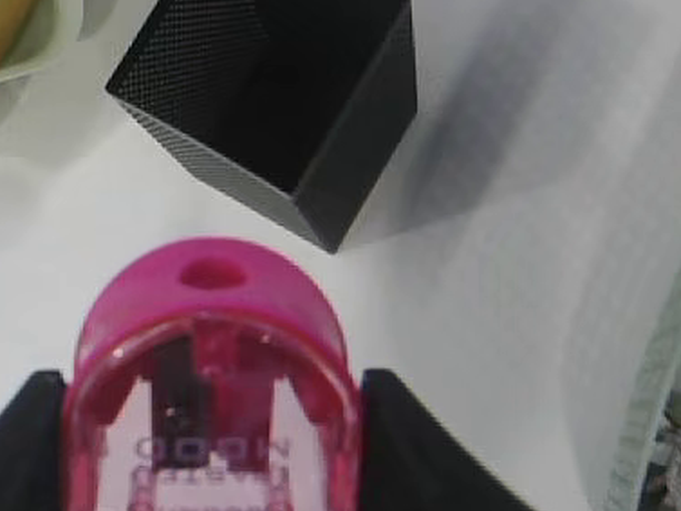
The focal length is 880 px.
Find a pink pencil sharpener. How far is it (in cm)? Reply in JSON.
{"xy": [214, 401], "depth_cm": 10.2}
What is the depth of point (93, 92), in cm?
40.6
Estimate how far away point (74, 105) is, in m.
0.407
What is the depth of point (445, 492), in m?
0.086
